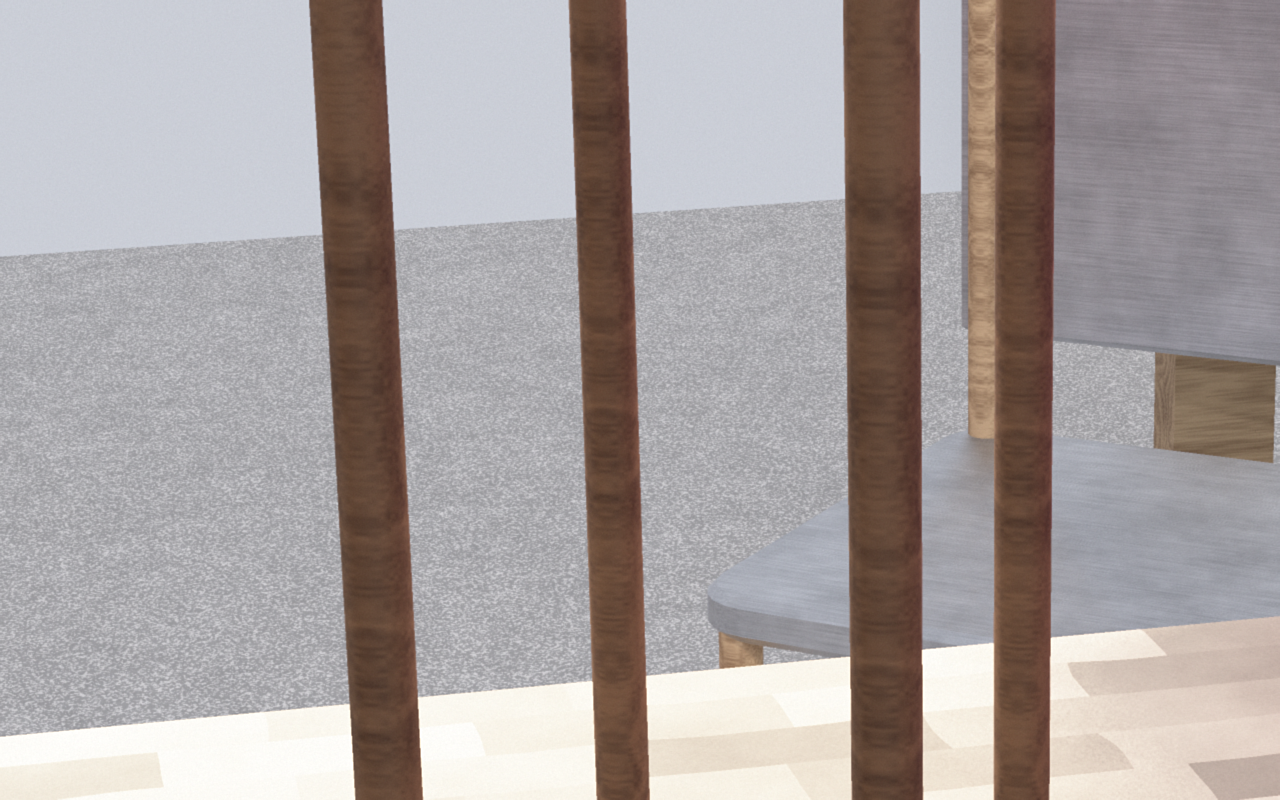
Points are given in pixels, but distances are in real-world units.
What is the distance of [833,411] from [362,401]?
3596 mm

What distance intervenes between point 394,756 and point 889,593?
7.3cm

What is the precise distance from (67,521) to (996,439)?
3.218 m

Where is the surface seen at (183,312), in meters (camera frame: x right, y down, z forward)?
(-0.683, -0.131, 4.604)

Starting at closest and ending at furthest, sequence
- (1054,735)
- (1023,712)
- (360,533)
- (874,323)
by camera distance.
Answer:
(874,323)
(360,533)
(1023,712)
(1054,735)

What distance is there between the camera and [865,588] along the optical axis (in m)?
0.387

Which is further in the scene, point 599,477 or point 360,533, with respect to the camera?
point 599,477

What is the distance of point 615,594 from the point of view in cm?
51.6

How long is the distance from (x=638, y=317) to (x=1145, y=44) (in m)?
2.417

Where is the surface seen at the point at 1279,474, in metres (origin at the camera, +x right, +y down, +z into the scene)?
(0.442, 0.051, 2.125)

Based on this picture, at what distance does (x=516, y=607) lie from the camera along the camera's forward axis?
328.6cm

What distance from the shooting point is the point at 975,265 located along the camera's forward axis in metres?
2.198

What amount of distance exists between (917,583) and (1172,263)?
178.3 cm

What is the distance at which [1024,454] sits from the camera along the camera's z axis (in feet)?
1.607

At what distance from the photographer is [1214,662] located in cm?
74.1

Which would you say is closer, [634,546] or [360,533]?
[360,533]

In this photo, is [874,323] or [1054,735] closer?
[874,323]

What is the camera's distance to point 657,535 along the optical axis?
11.513 ft

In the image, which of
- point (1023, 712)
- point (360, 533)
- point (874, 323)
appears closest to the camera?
point (874, 323)

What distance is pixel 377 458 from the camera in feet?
1.317

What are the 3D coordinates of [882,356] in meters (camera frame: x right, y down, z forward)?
(0.030, -0.005, 0.378)

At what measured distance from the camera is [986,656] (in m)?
0.750

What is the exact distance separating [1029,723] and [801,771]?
0.186m
